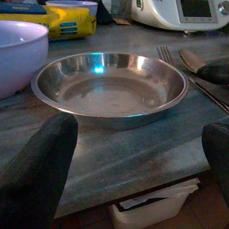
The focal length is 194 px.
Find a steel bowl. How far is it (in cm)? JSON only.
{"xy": [112, 88], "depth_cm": 23.5}
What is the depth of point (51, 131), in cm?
7.7
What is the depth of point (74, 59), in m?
0.237
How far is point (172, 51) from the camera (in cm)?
37.3
